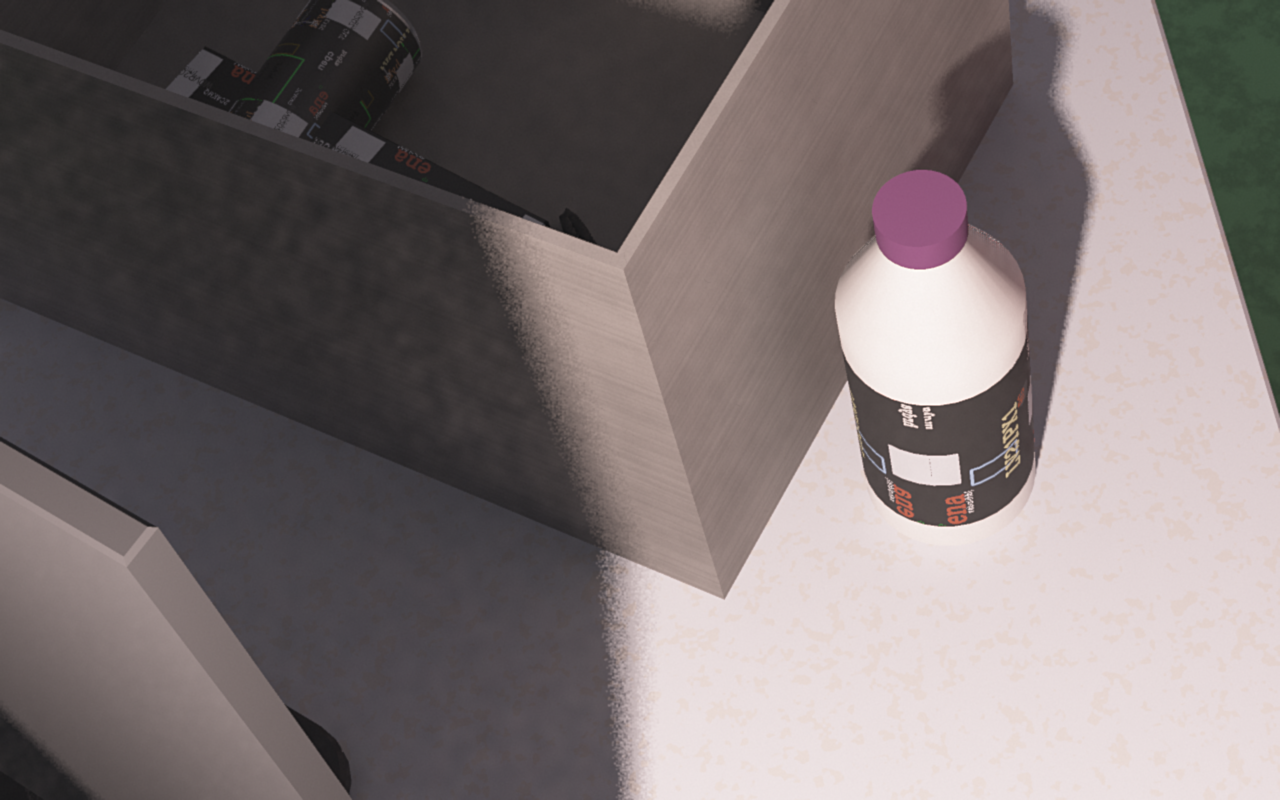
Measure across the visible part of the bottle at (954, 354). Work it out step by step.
Real size ≈ 6.2 cm
Edges: (846, 372), (1028, 342)
Size in pixels = √((1028 − 846)² + (372 − 342)²) = 184 px
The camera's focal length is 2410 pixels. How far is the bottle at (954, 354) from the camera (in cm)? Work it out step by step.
Distance = focal length × real size / size in pixels = 2410 × 6.2 / 184 = 81.2 cm
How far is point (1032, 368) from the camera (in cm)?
92.6
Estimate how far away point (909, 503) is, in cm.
87.3
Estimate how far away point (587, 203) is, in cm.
99.9
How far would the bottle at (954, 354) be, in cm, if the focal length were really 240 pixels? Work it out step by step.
Distance = focal length × real size / size in pixels = 240 × 6.2 / 184 = 8.1 cm
